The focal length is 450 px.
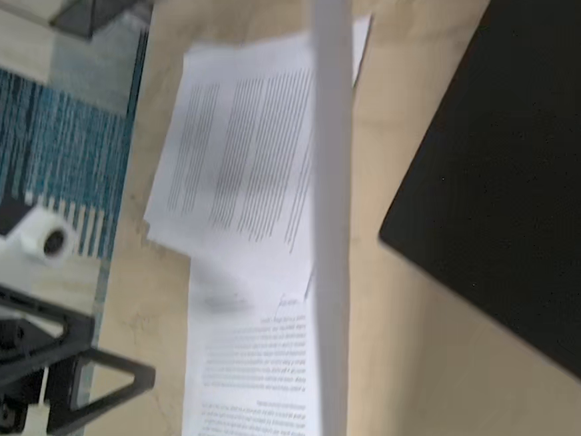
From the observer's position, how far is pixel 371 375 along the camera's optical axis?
0.30m

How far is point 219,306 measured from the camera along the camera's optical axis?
1.468 feet

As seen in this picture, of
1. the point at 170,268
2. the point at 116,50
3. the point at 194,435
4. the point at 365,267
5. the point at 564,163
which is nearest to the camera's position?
the point at 564,163

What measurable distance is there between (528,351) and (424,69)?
0.628 feet

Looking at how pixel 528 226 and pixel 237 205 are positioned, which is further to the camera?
pixel 237 205

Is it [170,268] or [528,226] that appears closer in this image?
[528,226]

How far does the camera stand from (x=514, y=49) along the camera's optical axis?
27.0 cm

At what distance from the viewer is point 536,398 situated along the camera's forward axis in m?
0.22

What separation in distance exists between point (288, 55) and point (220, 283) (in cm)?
21.4

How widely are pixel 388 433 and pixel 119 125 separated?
62.8 cm

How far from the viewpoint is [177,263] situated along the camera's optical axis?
1.730ft

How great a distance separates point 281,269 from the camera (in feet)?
1.27

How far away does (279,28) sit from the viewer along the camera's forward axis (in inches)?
18.43

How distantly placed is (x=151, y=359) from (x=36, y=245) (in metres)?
0.24

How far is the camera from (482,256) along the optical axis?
0.26m

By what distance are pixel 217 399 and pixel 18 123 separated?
0.47 m

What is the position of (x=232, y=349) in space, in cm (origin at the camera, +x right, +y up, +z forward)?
(-5.2, -11.7, 41.7)

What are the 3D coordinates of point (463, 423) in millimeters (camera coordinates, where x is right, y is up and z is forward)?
(100, -112, 242)

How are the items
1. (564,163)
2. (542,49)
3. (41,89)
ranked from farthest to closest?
(41,89) → (542,49) → (564,163)

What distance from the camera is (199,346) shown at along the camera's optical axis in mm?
459

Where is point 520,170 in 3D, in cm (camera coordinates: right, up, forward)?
(13.2, 2.5, 25.0)

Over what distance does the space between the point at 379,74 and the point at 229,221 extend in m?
0.20
